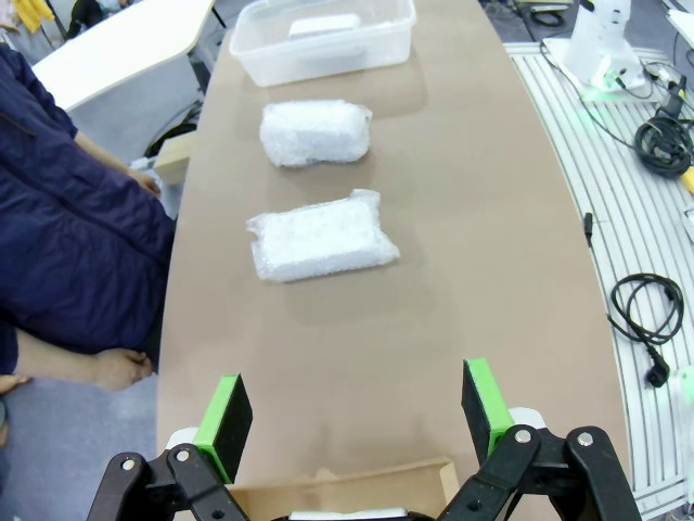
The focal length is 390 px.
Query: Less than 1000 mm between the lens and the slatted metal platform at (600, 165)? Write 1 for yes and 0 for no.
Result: 1
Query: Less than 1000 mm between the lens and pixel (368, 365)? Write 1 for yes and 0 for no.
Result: 1
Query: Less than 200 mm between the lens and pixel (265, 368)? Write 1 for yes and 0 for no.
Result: 0
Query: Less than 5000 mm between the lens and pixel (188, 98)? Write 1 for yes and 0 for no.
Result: 1
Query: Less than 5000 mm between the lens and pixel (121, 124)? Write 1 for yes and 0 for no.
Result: 1
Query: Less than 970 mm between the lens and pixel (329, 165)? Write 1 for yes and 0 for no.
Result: 1
